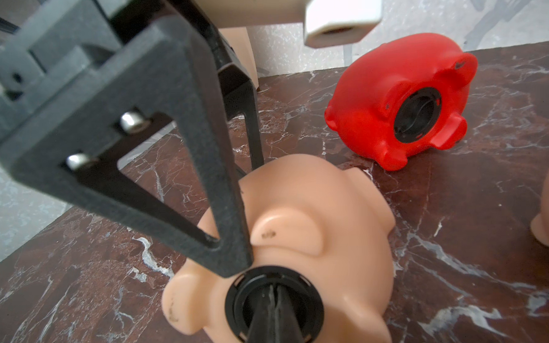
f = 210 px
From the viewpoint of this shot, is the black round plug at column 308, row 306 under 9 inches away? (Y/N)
Y
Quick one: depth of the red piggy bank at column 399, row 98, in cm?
16.3 centimeters
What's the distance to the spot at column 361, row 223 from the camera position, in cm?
9.5 centimeters
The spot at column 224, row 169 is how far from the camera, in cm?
6.7 centimeters
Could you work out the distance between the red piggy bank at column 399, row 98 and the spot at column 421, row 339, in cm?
15.2 centimeters
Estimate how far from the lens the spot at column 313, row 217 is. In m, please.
0.083 meters
